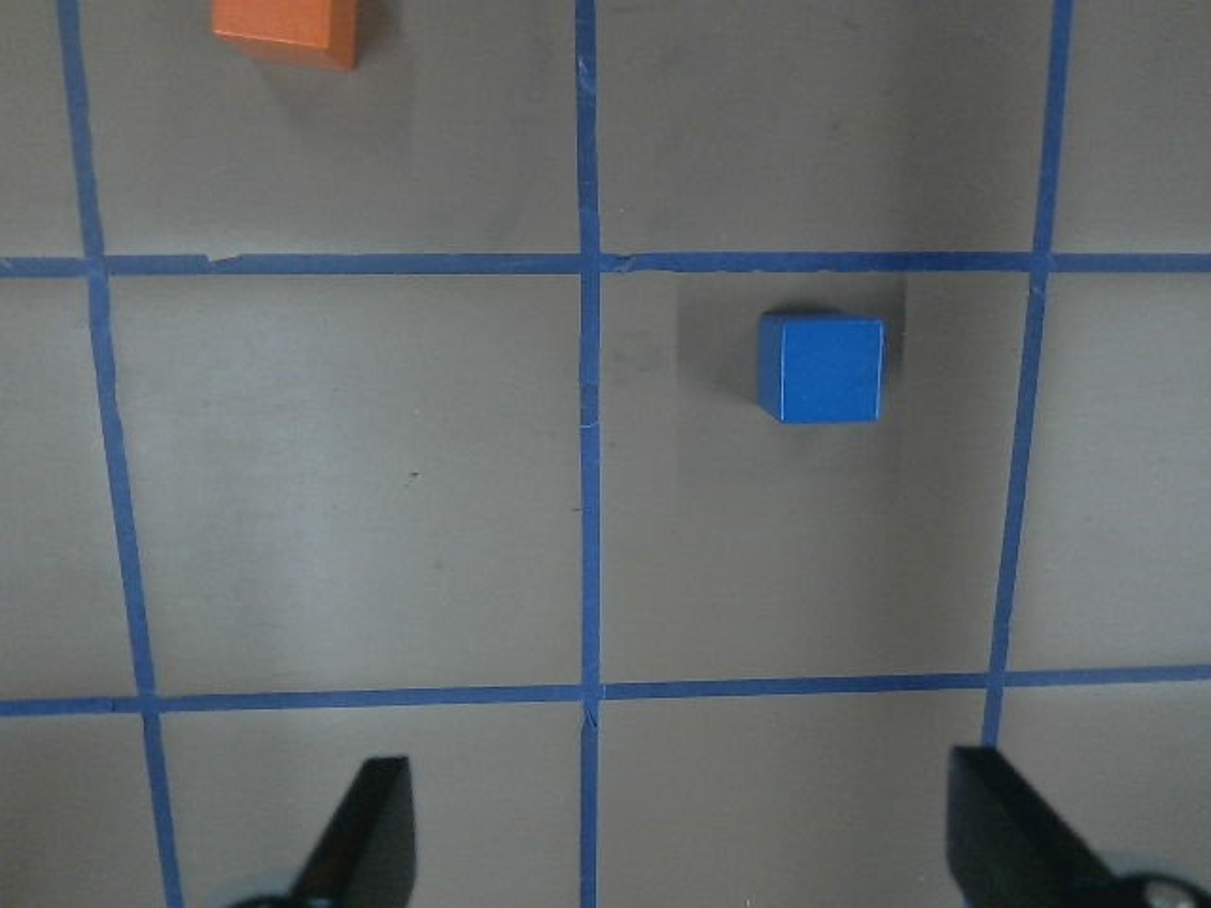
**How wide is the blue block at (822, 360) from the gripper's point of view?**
Something like 0.059m.

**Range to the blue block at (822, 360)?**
Looks like 0.415m.

